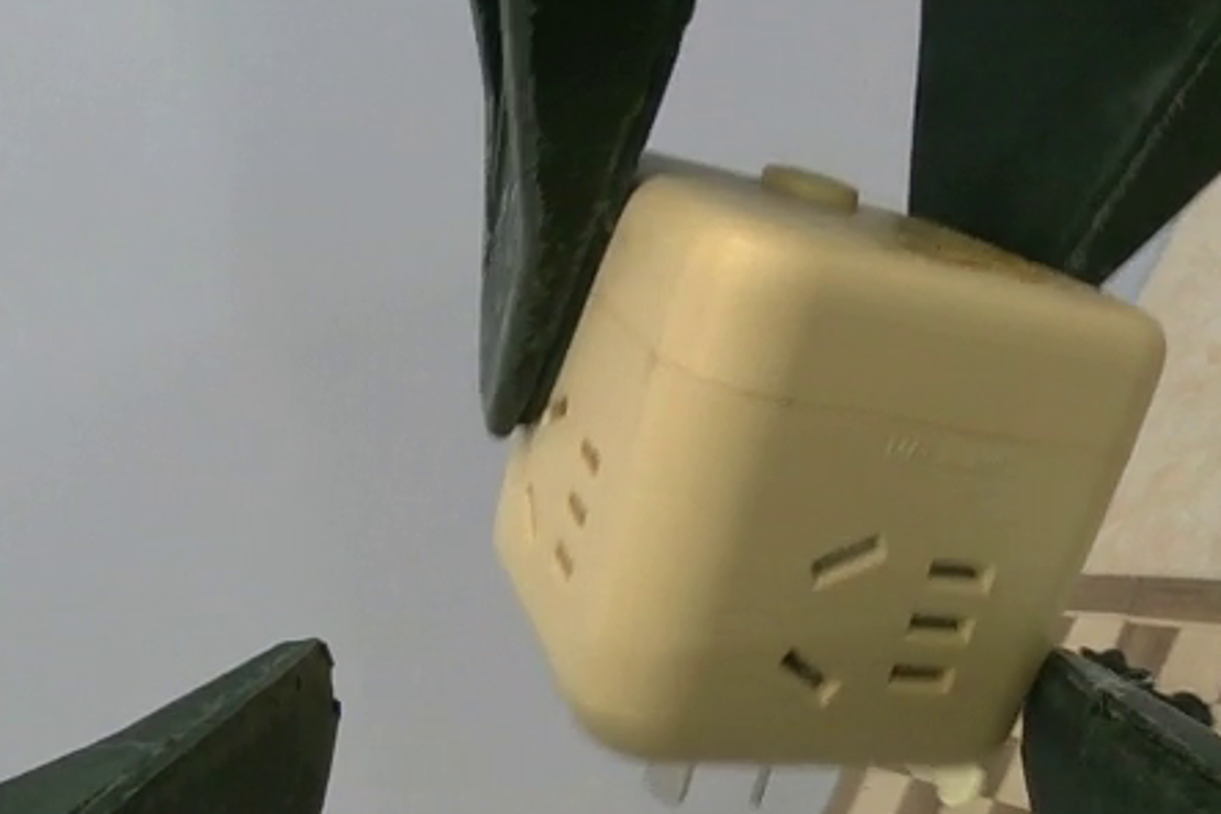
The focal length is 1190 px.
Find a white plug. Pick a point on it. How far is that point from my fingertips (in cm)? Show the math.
Where the fingertips would meet: at (665, 680), depth ≈ 14.9 cm
White plug: at (820, 457), depth ≈ 11.5 cm
Forward = object depth - fingertip depth = 11.5 - 14.9 = -3.4 cm
Right of the fingertips ≈ 1.5 cm
Down from the fingertips ≈ -2.6 cm
Straight-line distance = √(forward² + right² + down²) = √((-3.4)² + 1.5² + (-2.6)²) = 4.5 cm
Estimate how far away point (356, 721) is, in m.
0.558
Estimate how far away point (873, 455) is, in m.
0.116
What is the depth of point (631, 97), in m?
0.116
